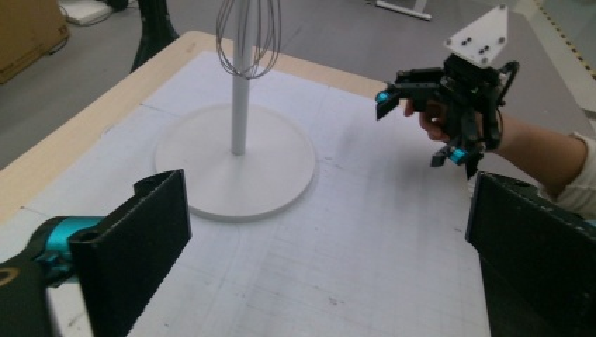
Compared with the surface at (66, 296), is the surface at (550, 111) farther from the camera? Yes
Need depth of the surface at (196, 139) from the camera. 0.415 m
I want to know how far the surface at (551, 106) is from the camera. 2.022 m
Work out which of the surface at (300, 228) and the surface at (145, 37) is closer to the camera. The surface at (300, 228)
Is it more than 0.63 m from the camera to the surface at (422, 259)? No
